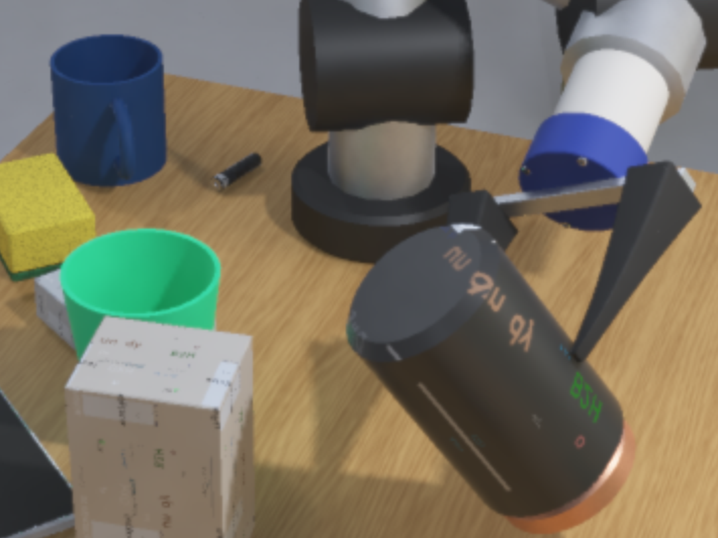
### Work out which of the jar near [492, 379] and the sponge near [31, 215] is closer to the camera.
the jar

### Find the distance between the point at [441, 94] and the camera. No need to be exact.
115 cm

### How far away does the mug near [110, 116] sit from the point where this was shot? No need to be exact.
125 cm

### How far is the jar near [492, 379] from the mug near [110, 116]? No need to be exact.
48 cm

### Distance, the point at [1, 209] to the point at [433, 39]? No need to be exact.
29 cm

